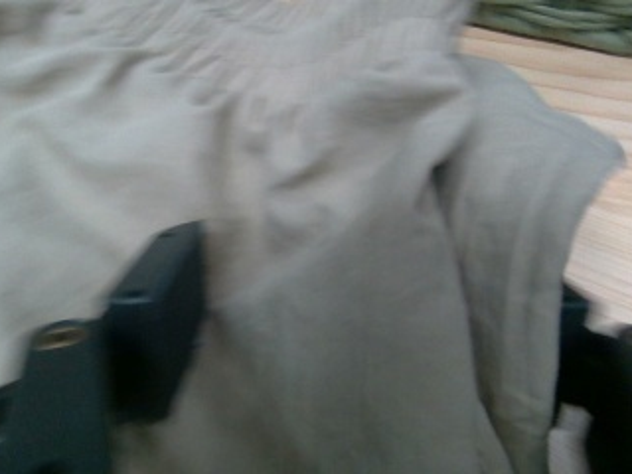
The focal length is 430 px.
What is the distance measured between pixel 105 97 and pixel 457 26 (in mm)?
142

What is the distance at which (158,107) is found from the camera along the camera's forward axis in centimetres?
16.0

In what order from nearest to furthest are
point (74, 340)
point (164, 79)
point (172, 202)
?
1. point (74, 340)
2. point (172, 202)
3. point (164, 79)

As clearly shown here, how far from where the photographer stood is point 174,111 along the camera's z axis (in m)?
0.16

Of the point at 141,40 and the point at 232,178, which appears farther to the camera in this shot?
the point at 141,40

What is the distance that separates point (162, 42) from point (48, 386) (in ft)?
0.54

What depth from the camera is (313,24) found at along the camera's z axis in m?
0.18

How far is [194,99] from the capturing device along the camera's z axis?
0.16 meters

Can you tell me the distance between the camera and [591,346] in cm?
7.2

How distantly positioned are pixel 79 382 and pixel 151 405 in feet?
0.06

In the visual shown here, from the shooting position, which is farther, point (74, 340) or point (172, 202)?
point (172, 202)

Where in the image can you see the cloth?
(338, 297)

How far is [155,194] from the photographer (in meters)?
0.13

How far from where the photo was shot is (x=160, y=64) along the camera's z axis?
17.3 centimetres

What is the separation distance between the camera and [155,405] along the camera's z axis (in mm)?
67

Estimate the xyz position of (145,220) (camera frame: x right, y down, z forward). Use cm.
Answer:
(-5.2, -0.5, 12.6)

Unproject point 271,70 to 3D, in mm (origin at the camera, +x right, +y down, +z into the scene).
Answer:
(-18, -65, 166)

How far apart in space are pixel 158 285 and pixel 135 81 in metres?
0.13
